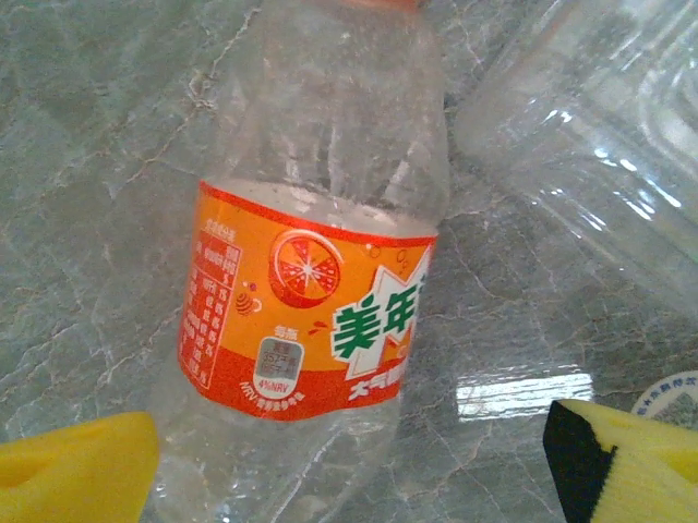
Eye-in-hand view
[request] Pixel (271,233) closer than pixel (194,29)? Reply YES or NO.
[reply] YES
[request] What's the straight distance from the orange label at pixel (311,305) over to pixel (566,251)? Reply in plain English.
[reply] Straight line: 0.085 metres.
[request] Looking at this photo, what's the depth of pixel (648,89)? Reply in plain English.
[reply] Roughly 0.110 metres.
[request] What depth would a depth sensor at the camera report for the orange label at pixel (311,305)? Reply in plain English.
[reply] Close to 0.080 metres.
[request] How far back from the lens is pixel (147,331)? Reply in plain English.
[reply] Somewhere near 0.152 metres.
[request] Let me know the depth of pixel (449,293). Reply in plain English.
[reply] Maybe 0.133 metres.
